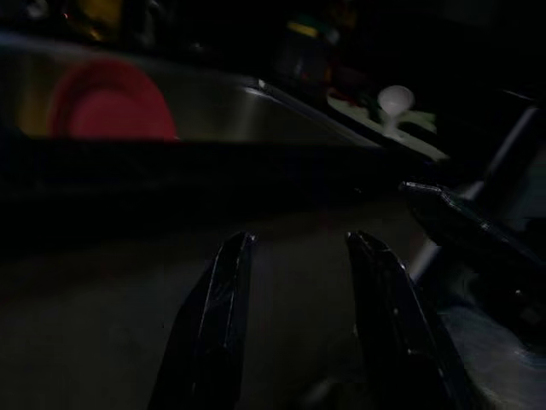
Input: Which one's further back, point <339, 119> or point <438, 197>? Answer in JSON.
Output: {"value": "point <339, 119>"}
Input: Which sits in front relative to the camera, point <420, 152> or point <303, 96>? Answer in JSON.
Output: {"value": "point <420, 152>"}
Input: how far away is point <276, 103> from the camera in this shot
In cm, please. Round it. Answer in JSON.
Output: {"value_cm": 76}
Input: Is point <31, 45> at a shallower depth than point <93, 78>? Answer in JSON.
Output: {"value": false}
